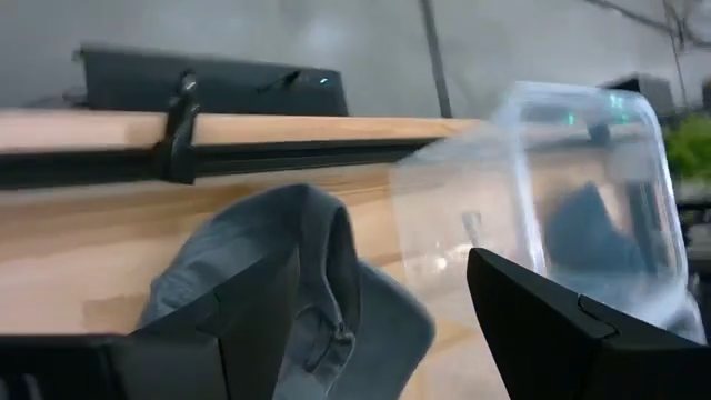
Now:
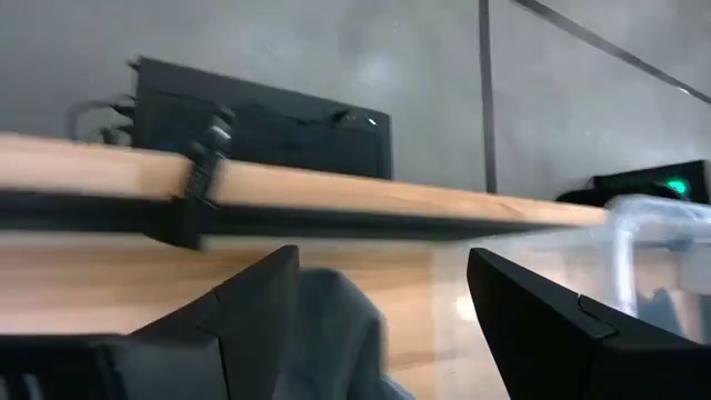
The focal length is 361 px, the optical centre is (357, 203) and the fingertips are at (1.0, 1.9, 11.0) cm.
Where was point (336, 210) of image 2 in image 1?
[300, 142]
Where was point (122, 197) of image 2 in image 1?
[116, 150]
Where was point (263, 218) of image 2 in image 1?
[238, 155]
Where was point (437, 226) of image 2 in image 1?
[389, 144]
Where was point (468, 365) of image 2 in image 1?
[430, 260]
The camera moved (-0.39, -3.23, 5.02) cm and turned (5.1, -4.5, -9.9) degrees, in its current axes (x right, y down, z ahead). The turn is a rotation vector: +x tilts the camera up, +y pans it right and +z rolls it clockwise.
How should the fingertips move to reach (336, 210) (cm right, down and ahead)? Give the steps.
In image 1: (300, 142)
Lens distortion: small
Without the rotation = (300, 142) rotated by (-5.1, 4.5, 9.9) degrees = (337, 169)
Parallax in y = 169 − 210 = -41 px
Pixels from centre = 169 − 203 = -34 px
Depth = (focal length × move down − pixels from centre × move ahead) / parallax = (361 × (-3.23) − (-34) × 5.02) / (-41) = (-1166.03 − (-170.68)) / (-41) = -995.35 / (-41) = 24.3 cm
Right of the camera = (x − centre x) × depth / focal length = (336 − 357) × 24.3 / 361 = -1.4 cm
Down from the camera = (y − centre y) × depth / focal length = (210 − 203) × 24.3 / 361 = 0.5 cm
Offset = (right, down, depth) − fingertips = (-1.4, 0.5, 24.3) − (1.0, 1.9, 11.0) = (-2.4, -1.4, 13.3) cm
Is that point where the fingertips would close? no
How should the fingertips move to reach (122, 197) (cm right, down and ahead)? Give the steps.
In image 1: (116, 150)
Lens distortion: small
Without the rotation = (116, 150) rotated by (-5.1, 4.5, 9.9) degrees = (167, 148)
Parallax in y = 148 − 197 = -49 px
Pixels from centre = 148 − 203 = -55 px
Depth = (focal length × move down − pixels from centre × move ahead) / parallax = (361 × (-3.23) − (-55) × 5.02) / (-49) = (-1166.03 − (-276.1)) / (-49) = -889.93 / (-49) = 18.2 cm
Right of the camera ≈ -12.0 cm
Down from the camera ≈ -0.3 cm
Offset = (right, down, depth) − fingertips = (-12.0, -0.3, 18.2) − (1.0, 1.9, 11.0) = (-13.0, -2.2, 7.2) cm
Is that point where the fingertips would close? no
